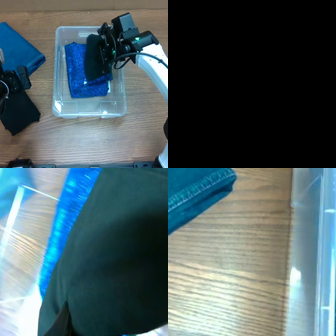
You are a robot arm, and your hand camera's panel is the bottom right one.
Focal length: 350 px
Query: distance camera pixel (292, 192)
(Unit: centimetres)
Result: 44.9 centimetres
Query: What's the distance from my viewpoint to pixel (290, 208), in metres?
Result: 0.445 metres
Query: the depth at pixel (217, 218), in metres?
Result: 0.413 metres
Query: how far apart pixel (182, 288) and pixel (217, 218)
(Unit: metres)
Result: 0.093 metres
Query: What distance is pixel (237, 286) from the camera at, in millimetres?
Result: 399 millimetres
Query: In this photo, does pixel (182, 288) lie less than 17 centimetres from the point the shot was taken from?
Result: No
